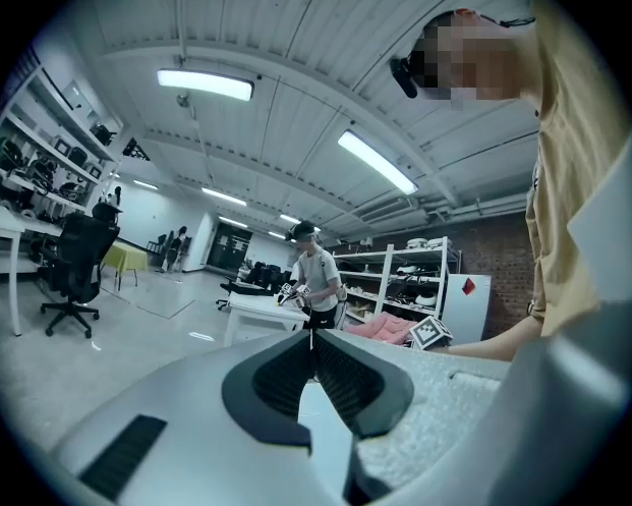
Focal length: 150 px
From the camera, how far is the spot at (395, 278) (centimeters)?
about 253.0cm

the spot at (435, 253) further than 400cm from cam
no

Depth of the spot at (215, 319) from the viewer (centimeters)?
about 237.3cm

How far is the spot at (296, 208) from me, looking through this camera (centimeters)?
about 469.6cm

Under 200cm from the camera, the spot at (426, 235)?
no

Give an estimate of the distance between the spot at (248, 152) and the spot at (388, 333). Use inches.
about 158.6in

